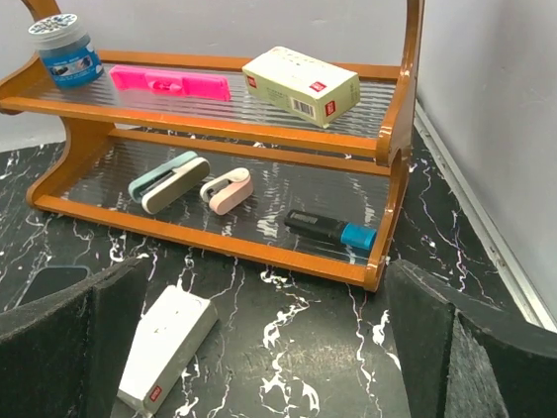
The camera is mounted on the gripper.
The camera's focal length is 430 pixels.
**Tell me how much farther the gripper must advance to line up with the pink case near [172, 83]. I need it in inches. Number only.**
13.2

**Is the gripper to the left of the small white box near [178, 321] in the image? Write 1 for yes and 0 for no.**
0

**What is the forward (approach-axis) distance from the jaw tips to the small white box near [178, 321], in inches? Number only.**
4.3

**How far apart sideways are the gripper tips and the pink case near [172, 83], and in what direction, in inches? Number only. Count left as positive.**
4.4

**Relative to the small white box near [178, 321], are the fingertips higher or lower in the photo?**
higher

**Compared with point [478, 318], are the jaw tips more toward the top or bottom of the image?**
top

